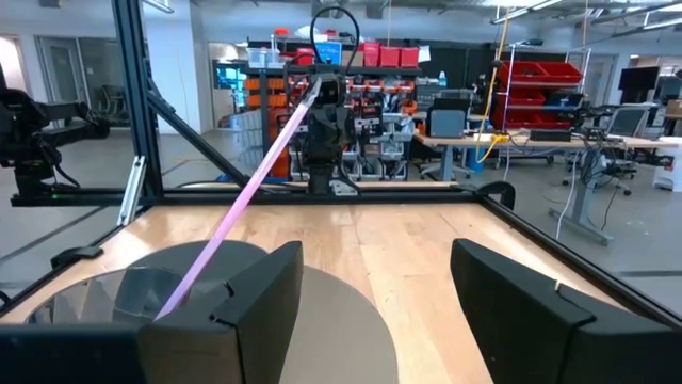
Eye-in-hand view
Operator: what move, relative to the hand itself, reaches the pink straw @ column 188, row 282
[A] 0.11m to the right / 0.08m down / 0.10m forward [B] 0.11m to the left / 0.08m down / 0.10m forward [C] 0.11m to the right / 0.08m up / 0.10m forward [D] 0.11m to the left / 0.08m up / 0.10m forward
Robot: [B] 0.11m to the left / 0.08m down / 0.10m forward
